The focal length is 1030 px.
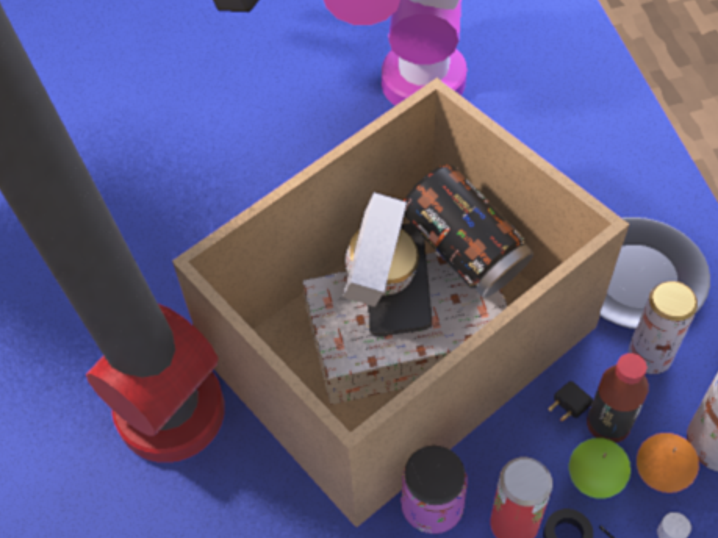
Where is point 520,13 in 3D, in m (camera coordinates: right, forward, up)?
(0.251, 1.638, 0.399)

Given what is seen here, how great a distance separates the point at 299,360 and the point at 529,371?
0.284 metres

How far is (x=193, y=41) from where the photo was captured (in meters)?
1.632

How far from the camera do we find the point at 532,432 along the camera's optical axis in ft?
4.079

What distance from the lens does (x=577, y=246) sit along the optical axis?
3.998 ft

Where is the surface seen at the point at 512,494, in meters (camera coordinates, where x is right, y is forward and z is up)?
(0.156, 1.060, -0.231)

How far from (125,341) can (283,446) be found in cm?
27.0

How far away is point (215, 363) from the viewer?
1187 millimetres

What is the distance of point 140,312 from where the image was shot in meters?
1.053

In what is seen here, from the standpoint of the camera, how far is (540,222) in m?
1.253

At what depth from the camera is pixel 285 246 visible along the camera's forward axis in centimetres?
125.2

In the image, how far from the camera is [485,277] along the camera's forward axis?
1.208 meters

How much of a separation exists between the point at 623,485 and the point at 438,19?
64.3 cm

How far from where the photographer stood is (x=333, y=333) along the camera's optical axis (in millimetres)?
1243

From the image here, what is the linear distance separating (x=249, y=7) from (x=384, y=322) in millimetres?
440

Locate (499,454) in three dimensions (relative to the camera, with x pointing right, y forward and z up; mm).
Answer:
(166, 1229, -220)
